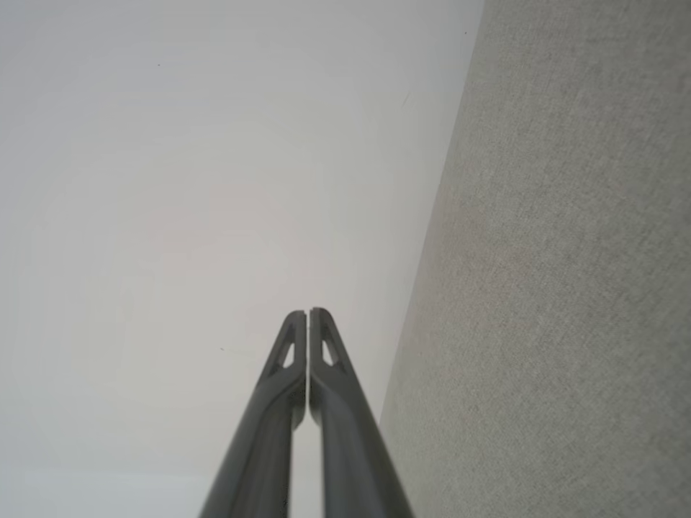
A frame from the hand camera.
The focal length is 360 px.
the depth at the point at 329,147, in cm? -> 55.4 cm
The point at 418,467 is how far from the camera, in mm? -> 398 mm
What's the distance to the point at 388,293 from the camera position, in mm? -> 696 mm
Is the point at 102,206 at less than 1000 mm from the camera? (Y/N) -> Y
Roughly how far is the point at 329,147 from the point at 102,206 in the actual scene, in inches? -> 14.7 in
